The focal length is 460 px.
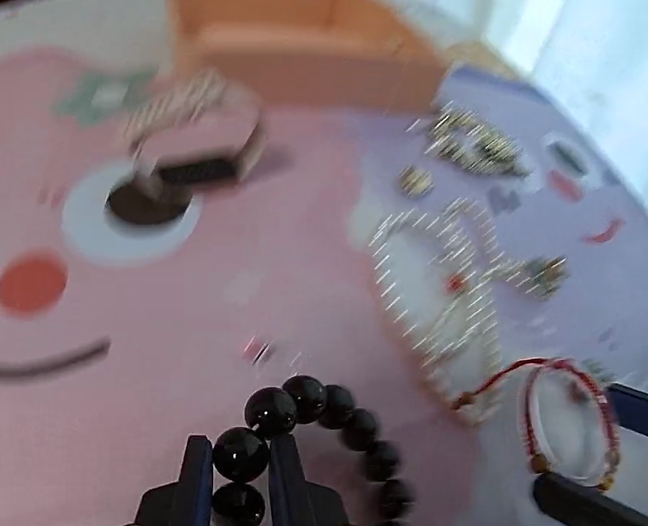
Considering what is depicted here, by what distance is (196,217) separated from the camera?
0.705 feet

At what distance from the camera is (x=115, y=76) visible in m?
0.276

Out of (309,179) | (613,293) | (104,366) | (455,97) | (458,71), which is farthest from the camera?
(458,71)

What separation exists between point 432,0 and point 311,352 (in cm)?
55.4

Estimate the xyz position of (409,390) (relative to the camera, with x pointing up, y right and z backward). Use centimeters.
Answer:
(-5.3, 3.7, -18.9)

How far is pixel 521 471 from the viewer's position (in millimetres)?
181

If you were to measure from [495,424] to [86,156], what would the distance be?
24.8cm

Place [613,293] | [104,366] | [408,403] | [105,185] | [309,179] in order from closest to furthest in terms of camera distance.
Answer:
1. [104,366]
2. [408,403]
3. [105,185]
4. [309,179]
5. [613,293]

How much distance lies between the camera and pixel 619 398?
0.173m

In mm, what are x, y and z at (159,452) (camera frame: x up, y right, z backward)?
(-68, -58, -147)

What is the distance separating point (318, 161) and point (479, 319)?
0.123m

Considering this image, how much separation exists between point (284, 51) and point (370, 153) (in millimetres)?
80

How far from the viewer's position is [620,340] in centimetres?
25.2

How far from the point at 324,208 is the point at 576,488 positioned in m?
0.175

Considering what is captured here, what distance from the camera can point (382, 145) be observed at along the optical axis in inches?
11.29

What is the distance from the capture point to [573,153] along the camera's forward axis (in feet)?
1.236

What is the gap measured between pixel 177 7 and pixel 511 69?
354 mm

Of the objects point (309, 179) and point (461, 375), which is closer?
point (461, 375)

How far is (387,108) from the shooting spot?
31.0cm

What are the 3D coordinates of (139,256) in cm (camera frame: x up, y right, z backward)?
(0.4, -8.2, -19.4)

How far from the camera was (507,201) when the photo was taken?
0.291 metres

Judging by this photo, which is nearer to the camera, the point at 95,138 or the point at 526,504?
the point at 526,504

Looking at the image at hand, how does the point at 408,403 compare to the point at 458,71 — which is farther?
the point at 458,71
